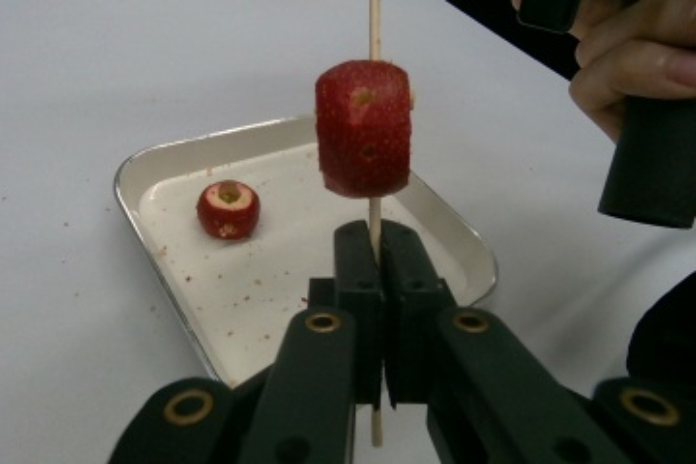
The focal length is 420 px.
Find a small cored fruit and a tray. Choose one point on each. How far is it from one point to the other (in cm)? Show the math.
Small cored fruit: pixel (227, 202), depth ≈ 20.0 cm
Tray: pixel (236, 283), depth ≈ 18.6 cm
Offset across the image ≈ 3.8 cm
Depth offset = 20.0 - 18.6 = 1.4 cm
Distance = sqrt(offset across the image^2 + depth offset^2) = sqrt(3.8^2 + 1.4^2) = 4.0 cm
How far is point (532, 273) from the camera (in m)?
0.24
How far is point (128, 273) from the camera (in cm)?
18.1
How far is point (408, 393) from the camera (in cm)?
7.7
